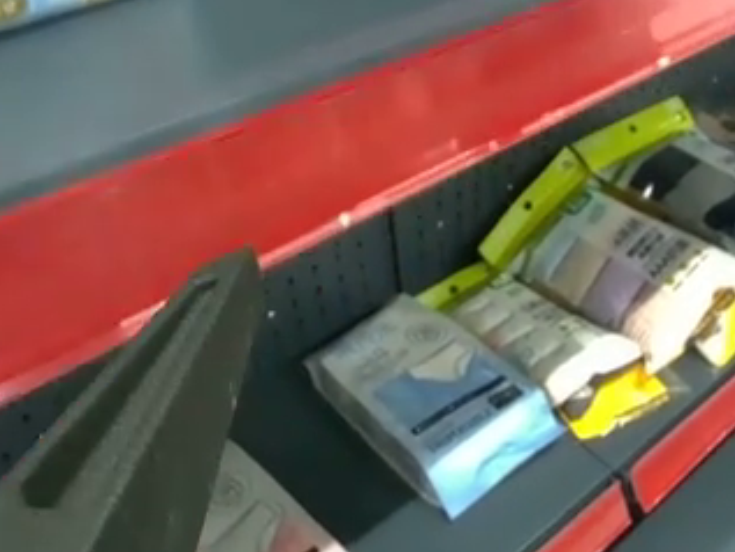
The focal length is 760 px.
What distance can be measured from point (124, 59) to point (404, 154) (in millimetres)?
90

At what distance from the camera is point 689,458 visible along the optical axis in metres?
0.631

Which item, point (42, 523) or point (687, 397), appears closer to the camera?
point (42, 523)

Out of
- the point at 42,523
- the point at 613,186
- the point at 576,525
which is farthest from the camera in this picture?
the point at 613,186

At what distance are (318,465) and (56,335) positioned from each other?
44.0cm

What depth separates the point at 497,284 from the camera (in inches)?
29.53

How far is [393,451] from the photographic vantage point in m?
0.609

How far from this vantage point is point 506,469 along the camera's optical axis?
0.597 meters

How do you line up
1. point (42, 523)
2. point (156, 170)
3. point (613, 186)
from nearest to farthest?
point (42, 523), point (156, 170), point (613, 186)

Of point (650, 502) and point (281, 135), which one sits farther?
point (650, 502)

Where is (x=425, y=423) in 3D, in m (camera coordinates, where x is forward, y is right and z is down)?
(0.600, 0.046, 0.117)

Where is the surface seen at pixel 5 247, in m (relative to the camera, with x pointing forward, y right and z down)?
(0.209, -0.089, -0.007)

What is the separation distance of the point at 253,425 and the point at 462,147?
1.505 ft

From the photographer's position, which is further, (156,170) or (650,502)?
(650,502)

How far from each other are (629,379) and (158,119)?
52.2cm

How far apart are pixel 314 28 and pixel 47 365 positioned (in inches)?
5.10

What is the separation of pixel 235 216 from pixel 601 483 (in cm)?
46.3

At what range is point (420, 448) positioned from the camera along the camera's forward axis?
579 millimetres

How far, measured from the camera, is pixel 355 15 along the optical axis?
26.3 centimetres

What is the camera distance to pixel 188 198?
0.744 feet

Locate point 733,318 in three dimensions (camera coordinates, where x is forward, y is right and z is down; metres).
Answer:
(0.654, 0.333, 0.039)

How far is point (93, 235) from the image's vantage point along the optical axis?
0.218 m

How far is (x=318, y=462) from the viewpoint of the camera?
25.11 inches
